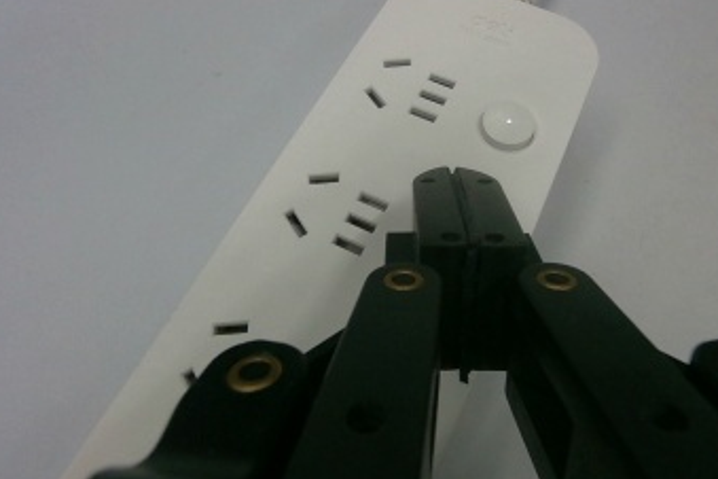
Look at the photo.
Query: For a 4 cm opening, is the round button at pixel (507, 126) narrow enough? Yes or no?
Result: yes
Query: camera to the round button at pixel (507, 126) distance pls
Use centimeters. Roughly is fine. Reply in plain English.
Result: The camera is separated from the round button at pixel (507, 126) by 12 cm.
